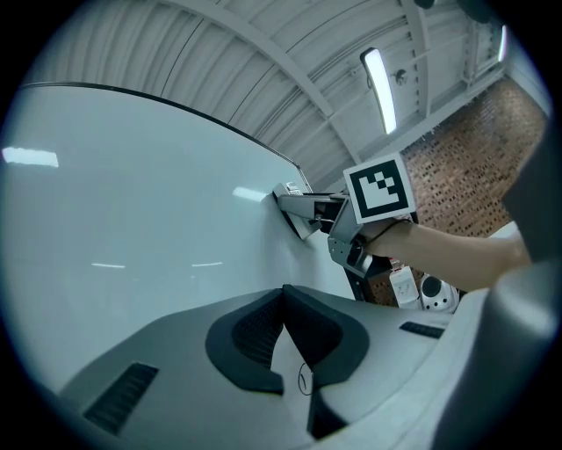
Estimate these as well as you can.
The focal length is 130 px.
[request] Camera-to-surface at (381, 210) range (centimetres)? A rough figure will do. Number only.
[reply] 11
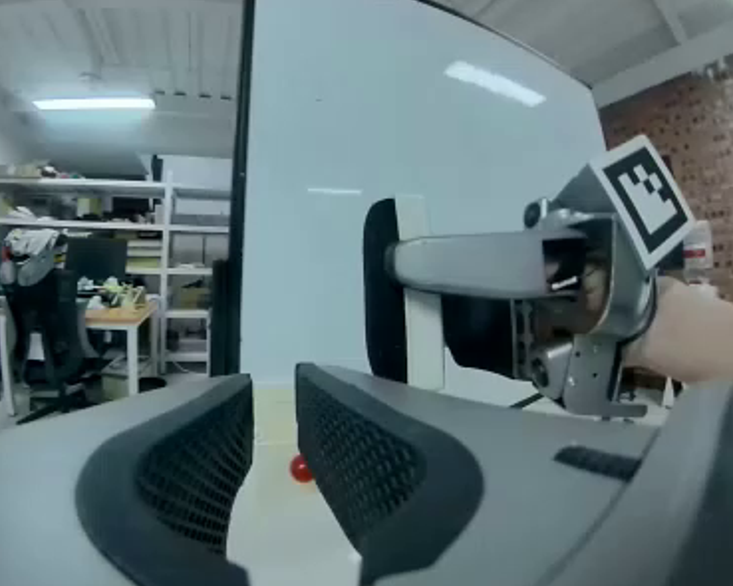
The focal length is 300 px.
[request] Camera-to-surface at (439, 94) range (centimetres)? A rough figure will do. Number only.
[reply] 51
